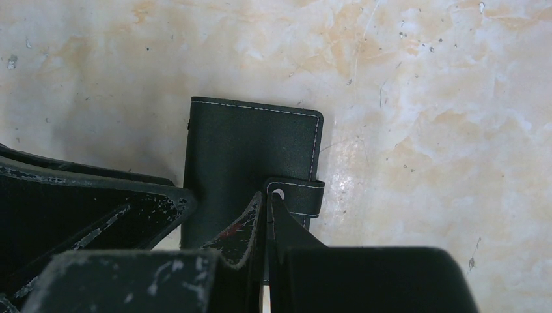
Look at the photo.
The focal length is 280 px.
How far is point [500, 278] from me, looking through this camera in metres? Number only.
0.187

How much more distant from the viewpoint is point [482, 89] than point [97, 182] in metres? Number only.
0.060

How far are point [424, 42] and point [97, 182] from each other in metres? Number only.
0.194

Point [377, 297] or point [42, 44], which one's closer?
point [377, 297]

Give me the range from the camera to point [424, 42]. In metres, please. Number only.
0.173

